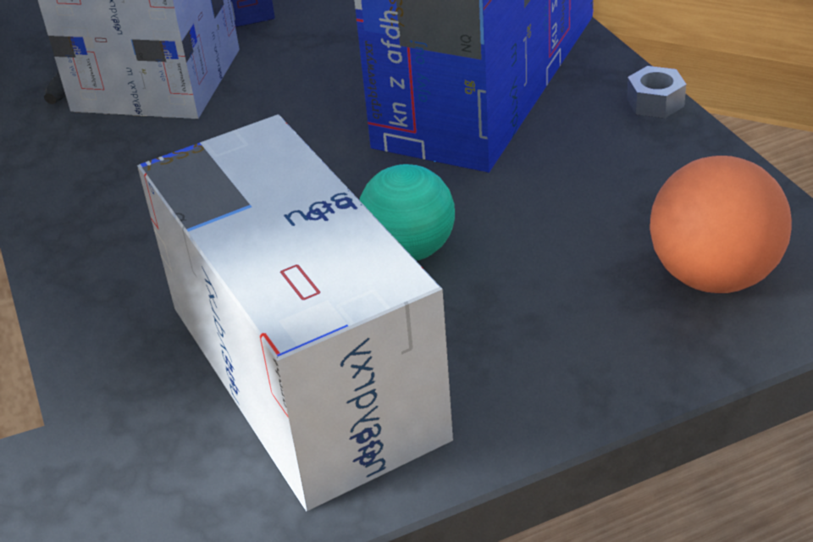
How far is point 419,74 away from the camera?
0.574 m

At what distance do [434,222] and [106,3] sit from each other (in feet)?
0.712

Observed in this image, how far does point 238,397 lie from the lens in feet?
1.573

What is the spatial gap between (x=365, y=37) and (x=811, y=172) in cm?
164.2

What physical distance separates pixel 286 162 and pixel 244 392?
0.297 ft

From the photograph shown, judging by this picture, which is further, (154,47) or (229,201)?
(154,47)

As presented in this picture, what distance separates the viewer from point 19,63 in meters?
0.710

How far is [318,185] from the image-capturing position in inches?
18.30

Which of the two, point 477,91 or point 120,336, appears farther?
point 477,91

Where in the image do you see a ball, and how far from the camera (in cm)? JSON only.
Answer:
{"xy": [412, 207], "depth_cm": 51.9}

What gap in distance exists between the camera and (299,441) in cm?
42.2

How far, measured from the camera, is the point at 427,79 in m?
0.574

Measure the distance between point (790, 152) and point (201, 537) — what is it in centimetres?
184.4

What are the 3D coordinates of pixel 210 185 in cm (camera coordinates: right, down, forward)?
(-7.5, -3.3, 47.0)

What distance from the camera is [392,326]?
1.356 ft

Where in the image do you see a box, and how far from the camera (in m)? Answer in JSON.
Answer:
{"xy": [302, 307], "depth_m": 0.412}

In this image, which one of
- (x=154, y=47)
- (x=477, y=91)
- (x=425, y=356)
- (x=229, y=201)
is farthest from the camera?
(x=154, y=47)

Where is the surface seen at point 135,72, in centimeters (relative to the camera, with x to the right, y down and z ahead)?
(-14.1, -10.3, 63.8)

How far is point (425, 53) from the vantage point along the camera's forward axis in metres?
0.566
